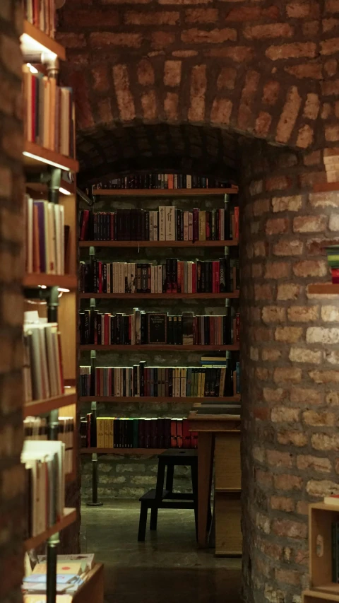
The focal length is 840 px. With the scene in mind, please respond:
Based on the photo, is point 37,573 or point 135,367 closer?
point 37,573

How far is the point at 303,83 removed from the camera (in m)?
3.94

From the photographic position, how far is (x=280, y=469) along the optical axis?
4.08 metres

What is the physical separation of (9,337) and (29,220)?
0.60 m

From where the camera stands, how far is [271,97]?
3939 millimetres

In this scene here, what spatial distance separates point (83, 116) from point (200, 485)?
3000 millimetres

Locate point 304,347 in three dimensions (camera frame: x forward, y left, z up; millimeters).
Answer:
(4000, -646, -219)

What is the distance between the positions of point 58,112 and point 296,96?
154cm

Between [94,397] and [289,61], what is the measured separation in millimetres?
3947

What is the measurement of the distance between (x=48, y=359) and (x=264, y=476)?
6.07 ft

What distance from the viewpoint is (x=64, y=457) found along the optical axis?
2857 millimetres

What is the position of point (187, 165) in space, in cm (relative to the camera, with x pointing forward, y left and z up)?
(525, -11, 85)

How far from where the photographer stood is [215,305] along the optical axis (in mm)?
7441

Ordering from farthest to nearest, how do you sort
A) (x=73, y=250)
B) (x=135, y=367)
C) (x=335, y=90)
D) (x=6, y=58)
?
(x=135, y=367), (x=335, y=90), (x=73, y=250), (x=6, y=58)

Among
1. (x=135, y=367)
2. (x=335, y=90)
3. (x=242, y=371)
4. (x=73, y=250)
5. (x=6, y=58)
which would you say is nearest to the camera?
(x=6, y=58)

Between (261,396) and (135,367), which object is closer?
(261,396)

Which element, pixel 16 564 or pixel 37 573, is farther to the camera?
pixel 37 573

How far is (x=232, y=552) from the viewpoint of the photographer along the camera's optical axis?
18.4ft

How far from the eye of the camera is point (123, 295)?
23.4ft

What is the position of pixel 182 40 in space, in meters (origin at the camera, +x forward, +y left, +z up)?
(4.00, -0.06, 1.25)

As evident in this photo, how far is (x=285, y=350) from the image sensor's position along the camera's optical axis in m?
4.08

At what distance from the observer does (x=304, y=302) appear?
4.01 m

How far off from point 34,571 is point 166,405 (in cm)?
428
